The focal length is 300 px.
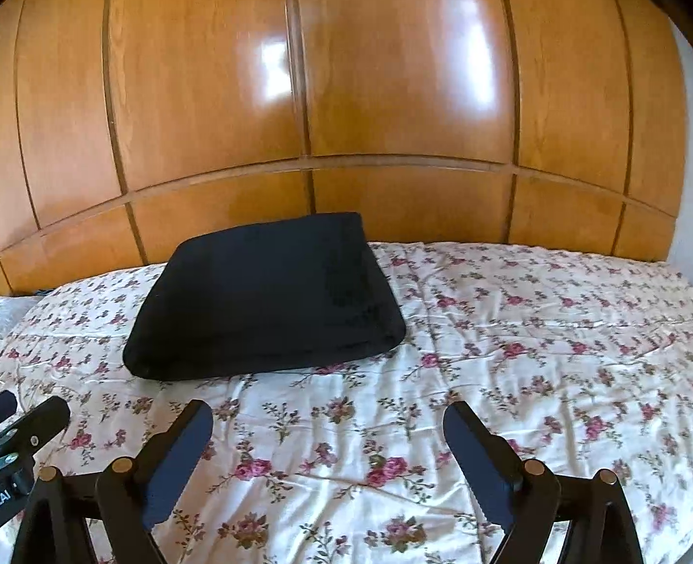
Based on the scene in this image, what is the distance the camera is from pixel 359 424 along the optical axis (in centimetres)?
21.3

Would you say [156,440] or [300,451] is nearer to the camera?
[156,440]

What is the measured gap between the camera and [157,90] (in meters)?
0.388

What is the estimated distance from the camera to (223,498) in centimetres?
15.4

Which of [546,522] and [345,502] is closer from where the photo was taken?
[546,522]

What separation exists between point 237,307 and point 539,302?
1.244 ft

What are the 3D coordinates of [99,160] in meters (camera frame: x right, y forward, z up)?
(-0.509, 0.435, 0.279)

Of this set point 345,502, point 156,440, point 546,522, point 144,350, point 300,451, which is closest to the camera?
point 546,522

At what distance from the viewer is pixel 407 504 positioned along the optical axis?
0.488 feet

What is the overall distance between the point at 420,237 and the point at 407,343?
31.7 cm

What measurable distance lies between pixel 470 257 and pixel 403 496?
395 millimetres

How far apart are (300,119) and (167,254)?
38.7cm

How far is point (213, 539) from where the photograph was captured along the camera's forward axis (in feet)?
0.403

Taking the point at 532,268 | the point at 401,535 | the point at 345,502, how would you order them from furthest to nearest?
the point at 532,268 > the point at 345,502 > the point at 401,535

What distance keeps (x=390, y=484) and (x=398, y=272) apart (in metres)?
0.301

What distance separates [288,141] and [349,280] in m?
0.317

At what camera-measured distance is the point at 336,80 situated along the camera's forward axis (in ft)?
1.371

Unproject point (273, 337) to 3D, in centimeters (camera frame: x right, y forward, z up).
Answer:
(-6.4, 25.5, -4.9)

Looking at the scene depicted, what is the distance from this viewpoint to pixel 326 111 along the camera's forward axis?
0.446m

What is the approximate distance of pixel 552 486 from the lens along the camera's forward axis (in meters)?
0.050

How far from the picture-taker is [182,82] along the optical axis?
0.390 m

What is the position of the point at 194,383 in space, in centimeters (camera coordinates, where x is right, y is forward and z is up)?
(-15.2, 26.0, -9.8)

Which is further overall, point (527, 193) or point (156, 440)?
point (527, 193)
